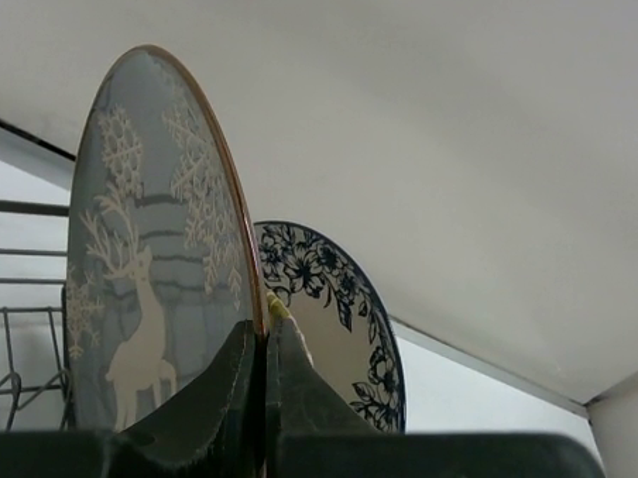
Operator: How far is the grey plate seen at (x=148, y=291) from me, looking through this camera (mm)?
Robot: I'd estimate 201 mm.
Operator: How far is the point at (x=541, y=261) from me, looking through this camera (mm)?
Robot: I'd estimate 644 mm.
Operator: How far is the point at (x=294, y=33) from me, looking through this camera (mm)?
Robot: I'd estimate 458 mm.
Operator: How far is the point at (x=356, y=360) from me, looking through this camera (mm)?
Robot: I'd estimate 305 mm.
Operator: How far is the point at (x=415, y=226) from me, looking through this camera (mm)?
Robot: I'd estimate 603 mm.
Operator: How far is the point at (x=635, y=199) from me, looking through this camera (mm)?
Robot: I'd estimate 587 mm.
